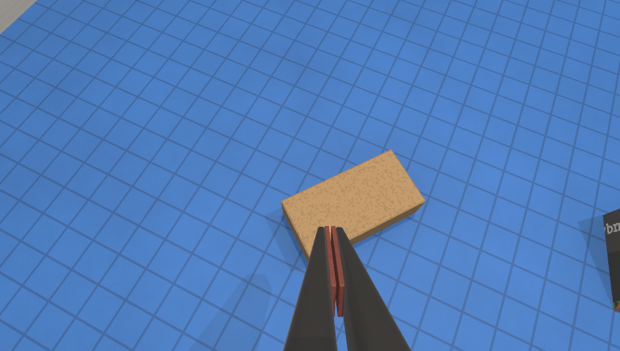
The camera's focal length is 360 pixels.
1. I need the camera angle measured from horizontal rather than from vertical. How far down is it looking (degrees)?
67
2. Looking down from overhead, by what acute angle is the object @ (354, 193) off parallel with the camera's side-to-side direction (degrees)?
27
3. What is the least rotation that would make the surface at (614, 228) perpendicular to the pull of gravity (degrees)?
90
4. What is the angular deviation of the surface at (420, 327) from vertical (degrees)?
90
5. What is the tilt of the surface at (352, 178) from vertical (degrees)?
90
